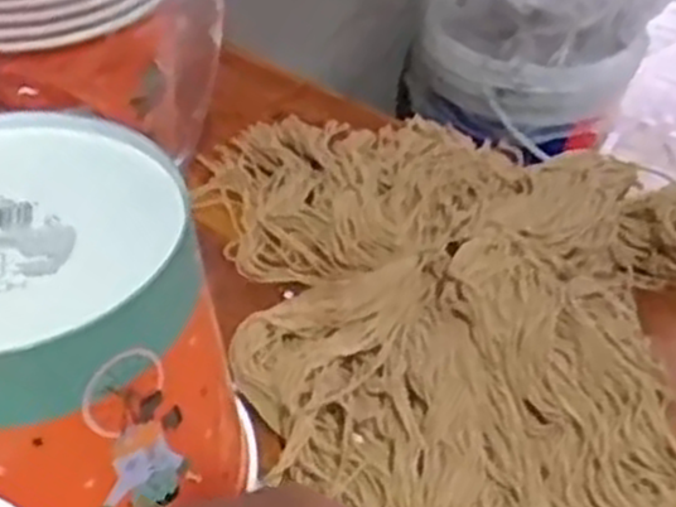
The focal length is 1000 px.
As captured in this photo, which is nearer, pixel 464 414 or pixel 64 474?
pixel 64 474

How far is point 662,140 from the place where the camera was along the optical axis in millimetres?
1885

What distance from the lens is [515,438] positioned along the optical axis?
0.46m

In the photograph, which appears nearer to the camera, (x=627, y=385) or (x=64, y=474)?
(x=64, y=474)

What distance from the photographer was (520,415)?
1.532ft

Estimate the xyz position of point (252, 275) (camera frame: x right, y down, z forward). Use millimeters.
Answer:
(-50, 13, 581)

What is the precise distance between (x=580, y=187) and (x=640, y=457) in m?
0.17

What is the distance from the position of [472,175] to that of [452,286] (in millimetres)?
105

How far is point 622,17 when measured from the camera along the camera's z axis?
4.814 ft

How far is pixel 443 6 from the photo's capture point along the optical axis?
138.6 cm

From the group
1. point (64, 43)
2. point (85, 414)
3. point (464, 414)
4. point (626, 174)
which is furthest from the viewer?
point (626, 174)

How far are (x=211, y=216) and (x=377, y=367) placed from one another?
0.601ft

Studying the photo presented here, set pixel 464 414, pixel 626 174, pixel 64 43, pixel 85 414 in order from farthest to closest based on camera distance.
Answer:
pixel 626 174, pixel 64 43, pixel 464 414, pixel 85 414

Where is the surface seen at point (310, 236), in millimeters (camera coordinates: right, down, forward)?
(-17, -10, 595)

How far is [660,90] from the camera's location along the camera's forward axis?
2.21 m

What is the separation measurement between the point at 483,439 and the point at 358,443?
0.184 feet

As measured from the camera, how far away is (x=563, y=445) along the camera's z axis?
0.46 m

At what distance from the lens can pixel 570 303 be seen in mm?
505

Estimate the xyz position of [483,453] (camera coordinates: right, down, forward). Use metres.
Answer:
(0.064, 0.090, 0.460)

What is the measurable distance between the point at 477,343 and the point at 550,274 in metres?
0.06

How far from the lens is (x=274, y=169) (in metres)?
0.65

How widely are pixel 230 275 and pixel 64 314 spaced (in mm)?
276
